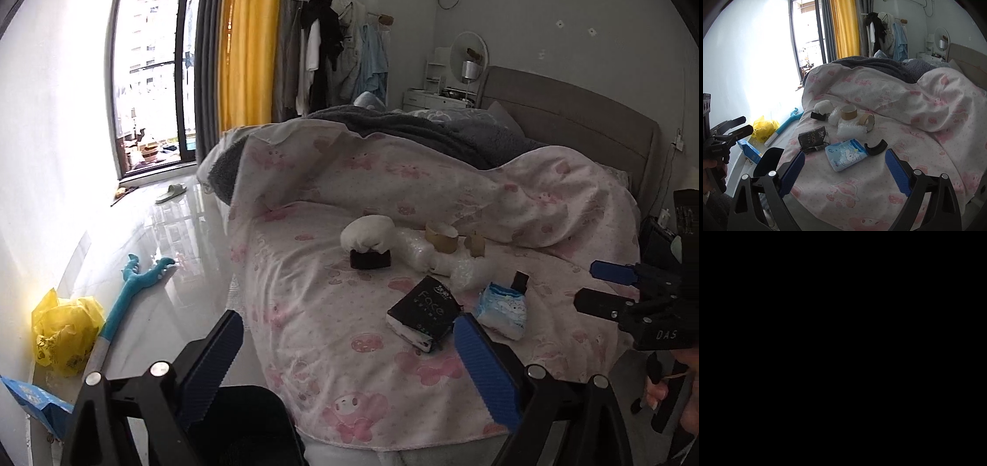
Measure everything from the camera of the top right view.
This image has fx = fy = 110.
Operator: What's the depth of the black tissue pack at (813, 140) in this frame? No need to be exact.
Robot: 24cm
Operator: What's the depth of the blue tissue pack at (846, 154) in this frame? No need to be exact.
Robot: 21cm
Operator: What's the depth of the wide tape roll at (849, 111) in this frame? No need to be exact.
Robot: 27cm
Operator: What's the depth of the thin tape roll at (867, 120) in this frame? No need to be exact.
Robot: 28cm
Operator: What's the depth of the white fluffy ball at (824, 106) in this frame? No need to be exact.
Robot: 32cm
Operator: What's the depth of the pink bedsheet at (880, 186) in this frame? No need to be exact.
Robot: 16cm
